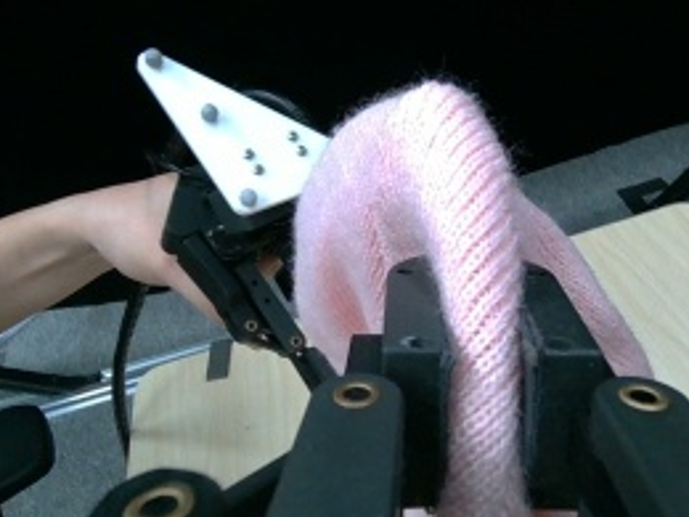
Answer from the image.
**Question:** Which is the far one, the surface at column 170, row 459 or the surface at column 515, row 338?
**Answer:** surface at column 170, row 459

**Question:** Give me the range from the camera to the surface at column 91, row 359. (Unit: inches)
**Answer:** 59.7

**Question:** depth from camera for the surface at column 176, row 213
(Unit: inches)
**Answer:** 10.6

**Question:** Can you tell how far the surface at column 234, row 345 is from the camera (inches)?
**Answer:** 22.8

